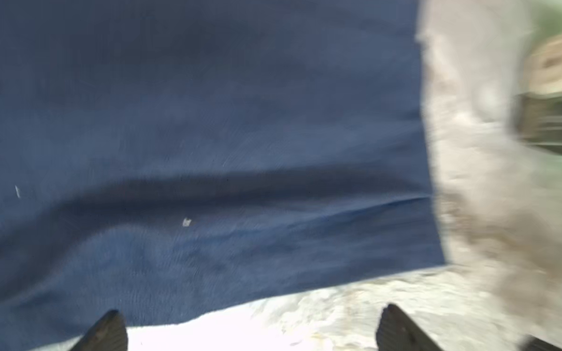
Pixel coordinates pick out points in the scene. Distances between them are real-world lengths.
The distance from the point at (542,256) to the point at (480,16) is 21.2 centimeters.
Checking the point at (480,16) against the point at (168,200), the one with less depth is the point at (168,200).
Of the point at (375,176) and the point at (542,256), the more distant from the viewpoint is the point at (542,256).
From where the picture was taken, the point at (548,43) is about 27.4 centimeters away.
From the viewpoint of this photo, the point at (237,177) is 20.8 centimeters away.
The point at (20,36) is at a depth of 16.2 centimeters.
The distance of the point at (237,177) from the point at (20,36) is about 14.9 centimeters.
